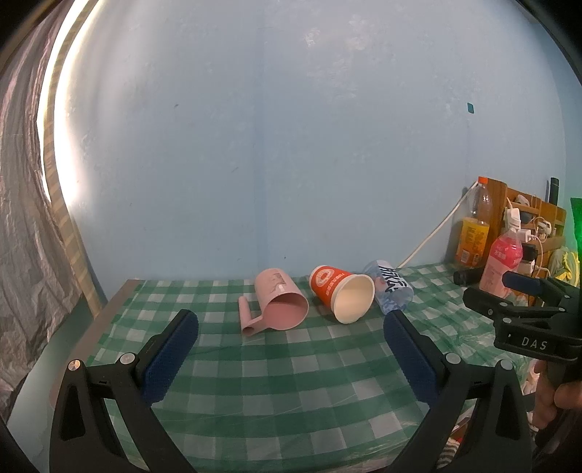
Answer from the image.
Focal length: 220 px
Side to side, the width of the orange paper cup is about 7.6 centimeters.
From where the picture was taken, the pink mug is about 35.8 centimeters away.
